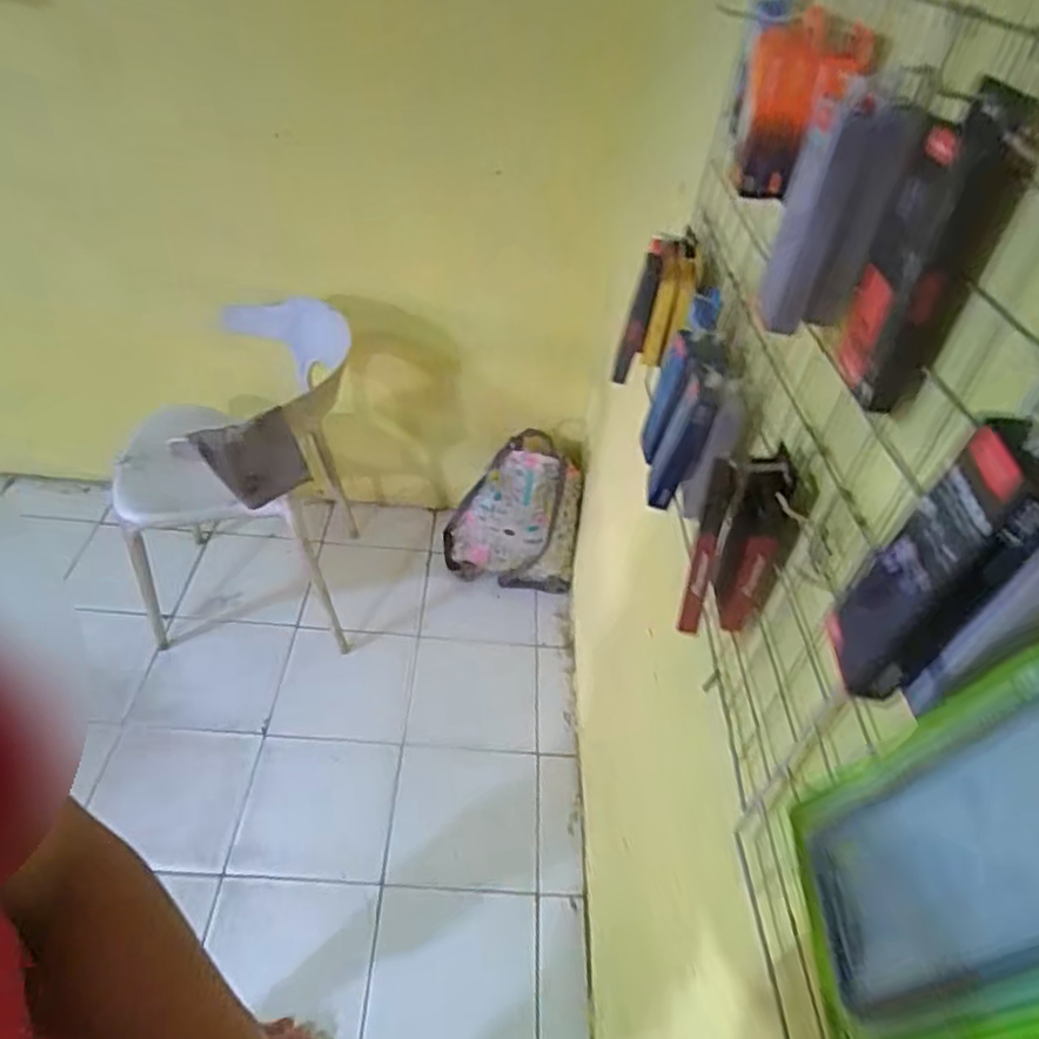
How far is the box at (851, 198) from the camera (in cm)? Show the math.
Opposite edges: (883, 95), (776, 334)
Real size ~ 19.4 cm
Apparent size = sqrt((883 - 776)**2 + (334 - 95)**2) = 262 px
Focal length ~ 740 px
Distance from the camera = focal length * real size / apparent size = 740 * 19.4 / 262 = 54.8 cm
